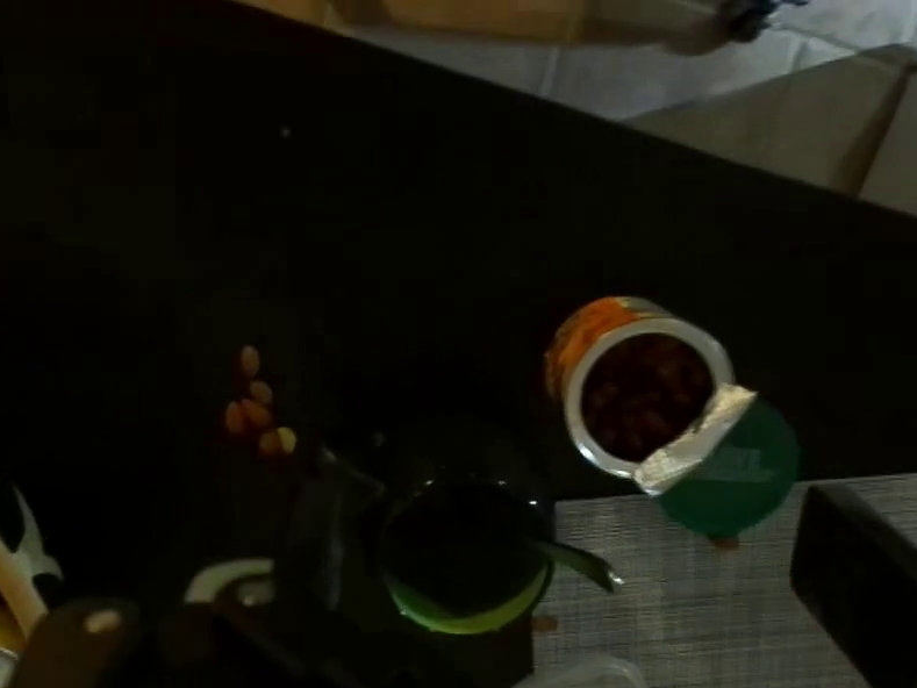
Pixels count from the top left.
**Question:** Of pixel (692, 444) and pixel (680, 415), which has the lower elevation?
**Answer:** Pixel (680, 415)

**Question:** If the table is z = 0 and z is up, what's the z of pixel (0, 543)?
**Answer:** 0.156 meters

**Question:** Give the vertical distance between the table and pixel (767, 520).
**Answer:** 0.000 meters

